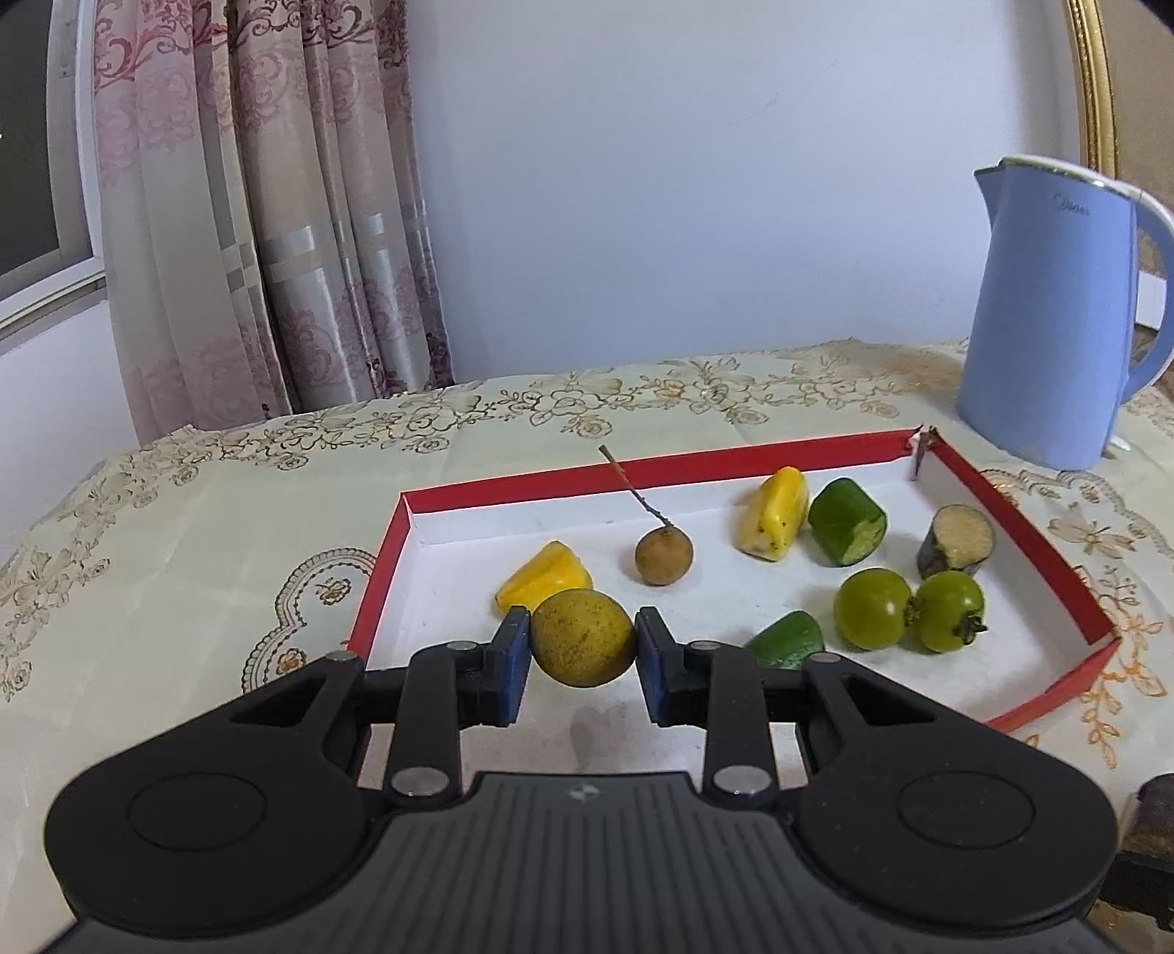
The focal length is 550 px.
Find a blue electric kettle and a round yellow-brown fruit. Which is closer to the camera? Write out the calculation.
Blue electric kettle: at (1049, 376), depth ≈ 28.9 cm
Round yellow-brown fruit: at (580, 634), depth ≈ 13.5 cm
Comparison: 13.5 < 28.9
Closer to the camera: round yellow-brown fruit
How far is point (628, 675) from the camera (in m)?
0.212
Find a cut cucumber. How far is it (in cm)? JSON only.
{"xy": [845, 518], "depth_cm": 24.1}
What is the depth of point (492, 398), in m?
0.463
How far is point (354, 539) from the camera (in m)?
0.310
